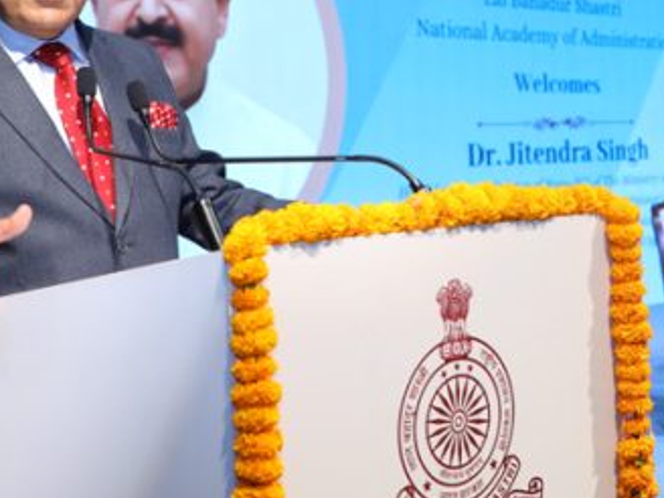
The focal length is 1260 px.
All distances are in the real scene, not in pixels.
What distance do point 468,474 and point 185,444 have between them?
31cm

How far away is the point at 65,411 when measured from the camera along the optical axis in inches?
42.7

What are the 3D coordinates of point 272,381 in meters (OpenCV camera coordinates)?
(-0.05, 0.11, 1.10)

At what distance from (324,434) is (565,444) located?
1.06 ft

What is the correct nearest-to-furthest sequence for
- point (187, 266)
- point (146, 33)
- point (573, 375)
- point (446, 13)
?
point (187, 266) < point (573, 375) < point (146, 33) < point (446, 13)

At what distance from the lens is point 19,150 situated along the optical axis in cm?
135

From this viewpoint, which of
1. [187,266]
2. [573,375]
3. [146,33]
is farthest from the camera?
[146,33]

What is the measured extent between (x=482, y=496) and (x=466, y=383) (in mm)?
117

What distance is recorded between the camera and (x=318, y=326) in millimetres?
1156

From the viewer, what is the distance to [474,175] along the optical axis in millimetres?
6886

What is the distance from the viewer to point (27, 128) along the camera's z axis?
1.35 meters

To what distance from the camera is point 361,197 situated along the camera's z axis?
642cm

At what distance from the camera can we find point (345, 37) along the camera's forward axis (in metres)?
6.39

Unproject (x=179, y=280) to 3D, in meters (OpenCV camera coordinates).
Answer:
(-0.13, 0.03, 1.08)

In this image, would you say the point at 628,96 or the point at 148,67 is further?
the point at 628,96

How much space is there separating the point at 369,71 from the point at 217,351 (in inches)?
216

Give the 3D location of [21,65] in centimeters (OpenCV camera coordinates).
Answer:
(-34, -20, 143)

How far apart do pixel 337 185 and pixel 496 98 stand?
1.28 meters

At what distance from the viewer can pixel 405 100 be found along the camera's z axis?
21.8 ft

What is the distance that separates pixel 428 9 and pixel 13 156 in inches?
221

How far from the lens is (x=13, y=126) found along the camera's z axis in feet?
4.44

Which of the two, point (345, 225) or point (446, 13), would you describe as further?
point (446, 13)

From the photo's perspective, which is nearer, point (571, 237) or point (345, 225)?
point (345, 225)
